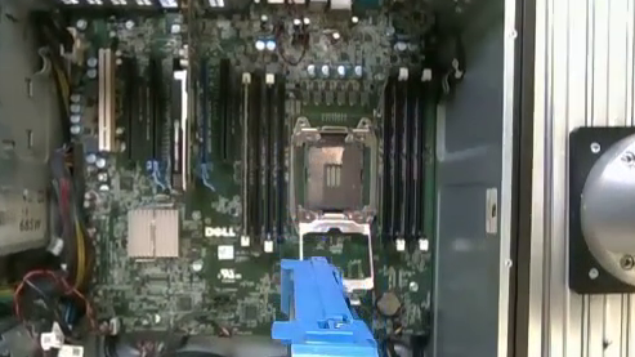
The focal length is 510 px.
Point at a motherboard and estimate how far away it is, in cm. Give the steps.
Location: (253, 138)
Edges: (84, 169), (433, 169)
Apparent size = 433 − 84 = 349 px
Actual size ≈ 30.9 cm
Depth = focal length × actual size / apparent size = 510 × 30.9 / 349 = 45.2 cm
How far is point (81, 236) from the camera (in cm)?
38.6
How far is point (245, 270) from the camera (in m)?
0.459
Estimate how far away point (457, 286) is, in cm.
40.8
